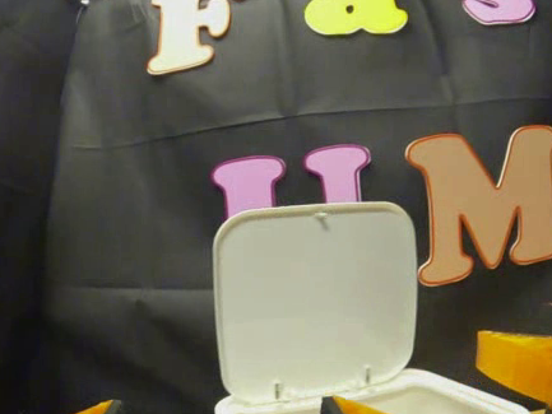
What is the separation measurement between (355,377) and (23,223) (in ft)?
2.293

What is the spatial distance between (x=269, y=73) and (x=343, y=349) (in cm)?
65.8

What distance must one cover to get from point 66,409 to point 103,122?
80.6 centimetres

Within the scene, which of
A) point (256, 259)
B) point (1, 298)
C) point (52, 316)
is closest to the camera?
point (256, 259)

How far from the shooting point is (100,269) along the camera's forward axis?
2.652 feet

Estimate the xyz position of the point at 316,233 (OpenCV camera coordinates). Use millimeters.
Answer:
(36, 26, 348)

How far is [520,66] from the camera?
2.178ft

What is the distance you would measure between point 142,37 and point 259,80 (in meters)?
0.356

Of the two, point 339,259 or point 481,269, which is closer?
point 339,259

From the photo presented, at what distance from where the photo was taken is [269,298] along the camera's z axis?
0.335 metres

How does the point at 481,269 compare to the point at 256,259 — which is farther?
the point at 481,269

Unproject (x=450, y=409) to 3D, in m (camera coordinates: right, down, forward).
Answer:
(0.165, 0.204, 0.297)

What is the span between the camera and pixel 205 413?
769 millimetres

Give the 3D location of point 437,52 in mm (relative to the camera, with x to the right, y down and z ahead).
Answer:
(340, -353, 723)

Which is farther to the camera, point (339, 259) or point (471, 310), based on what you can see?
point (471, 310)

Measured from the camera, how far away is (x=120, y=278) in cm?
80.8

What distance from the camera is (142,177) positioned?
84.7 centimetres

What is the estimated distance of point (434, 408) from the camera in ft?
1.045

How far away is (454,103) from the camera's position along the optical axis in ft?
2.316

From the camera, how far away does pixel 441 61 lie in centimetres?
72.0

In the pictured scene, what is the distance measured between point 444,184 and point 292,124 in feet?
1.053

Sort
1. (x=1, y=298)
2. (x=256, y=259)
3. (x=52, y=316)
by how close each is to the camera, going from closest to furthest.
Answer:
1. (x=256, y=259)
2. (x=1, y=298)
3. (x=52, y=316)

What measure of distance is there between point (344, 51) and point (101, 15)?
67.9cm
